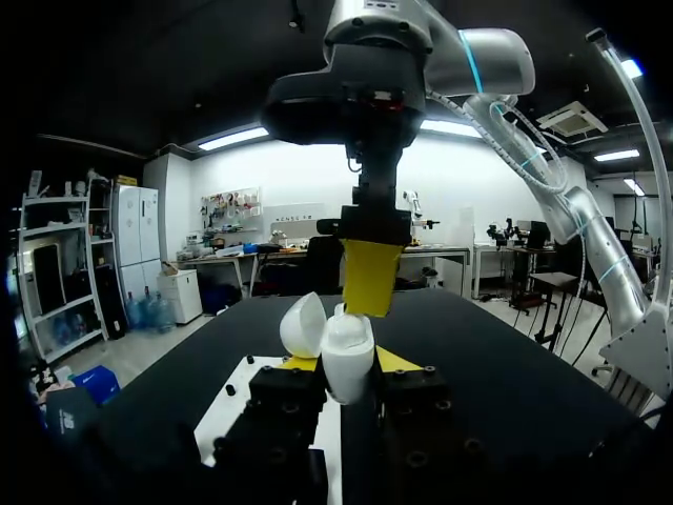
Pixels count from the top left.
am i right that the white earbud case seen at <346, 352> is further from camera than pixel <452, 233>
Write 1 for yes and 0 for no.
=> 0
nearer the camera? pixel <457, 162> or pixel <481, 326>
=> pixel <481, 326>
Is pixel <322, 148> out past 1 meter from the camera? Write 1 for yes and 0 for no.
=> 1
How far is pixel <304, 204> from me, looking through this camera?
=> 3.02 meters
